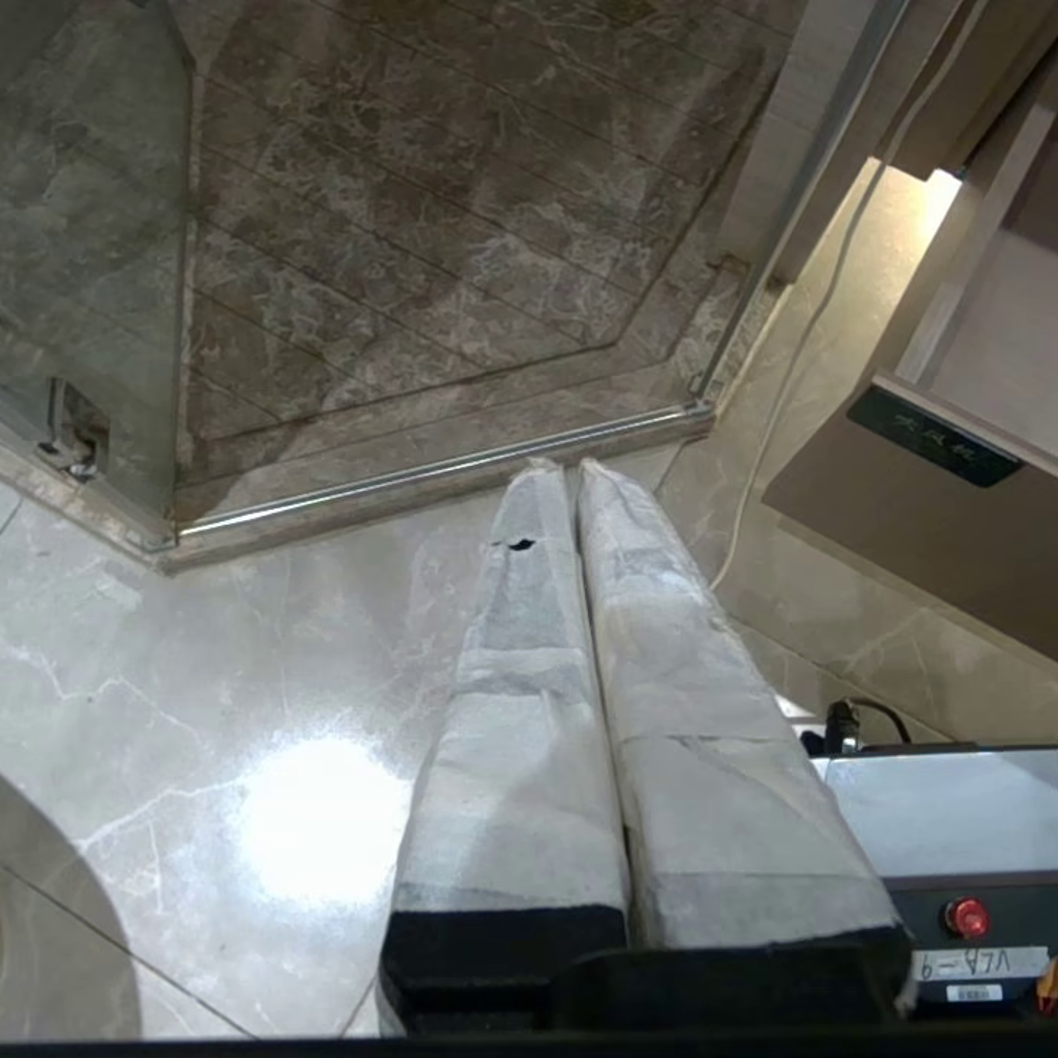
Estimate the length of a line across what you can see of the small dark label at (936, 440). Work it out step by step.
Physical size ≈ 9.8 cm
Opposite edges: (857, 399), (1006, 477)
Size in pixels = √((1006 − 857)² + (477 − 399)²) = 168 px
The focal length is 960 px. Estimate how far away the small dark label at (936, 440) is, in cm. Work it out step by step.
Distance from the camera = focal length × physical size / size in pixels = 960 × 9.8 / 168 = 56.0 cm
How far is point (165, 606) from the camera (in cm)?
98.6
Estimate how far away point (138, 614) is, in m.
0.98
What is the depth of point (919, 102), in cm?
77.8
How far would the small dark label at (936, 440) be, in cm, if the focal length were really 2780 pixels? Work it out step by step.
Distance from the camera = focal length × physical size / size in pixels = 2780 × 9.8 / 168 = 162.2 cm
